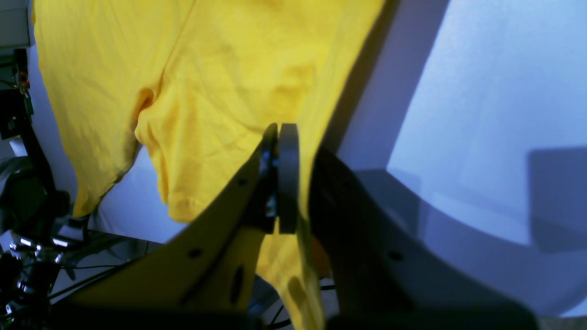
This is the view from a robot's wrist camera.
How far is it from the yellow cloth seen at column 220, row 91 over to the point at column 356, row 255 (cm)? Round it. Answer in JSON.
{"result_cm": 13}

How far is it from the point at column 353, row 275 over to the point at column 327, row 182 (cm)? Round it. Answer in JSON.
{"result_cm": 3}

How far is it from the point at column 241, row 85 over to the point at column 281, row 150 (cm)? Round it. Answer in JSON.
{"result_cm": 7}

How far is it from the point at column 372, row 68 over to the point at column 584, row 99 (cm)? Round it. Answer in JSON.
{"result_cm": 7}

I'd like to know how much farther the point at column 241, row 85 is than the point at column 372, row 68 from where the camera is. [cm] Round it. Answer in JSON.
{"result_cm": 4}

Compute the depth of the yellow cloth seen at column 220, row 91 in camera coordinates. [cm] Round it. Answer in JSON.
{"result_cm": 16}

